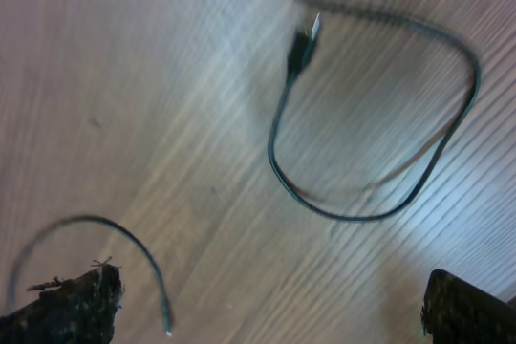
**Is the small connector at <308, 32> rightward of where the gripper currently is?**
yes

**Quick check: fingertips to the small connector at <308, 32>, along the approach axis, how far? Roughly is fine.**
17 cm.

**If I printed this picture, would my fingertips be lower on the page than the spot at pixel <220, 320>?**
No.

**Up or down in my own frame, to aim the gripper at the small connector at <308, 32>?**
Up.

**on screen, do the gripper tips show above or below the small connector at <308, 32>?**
Below.

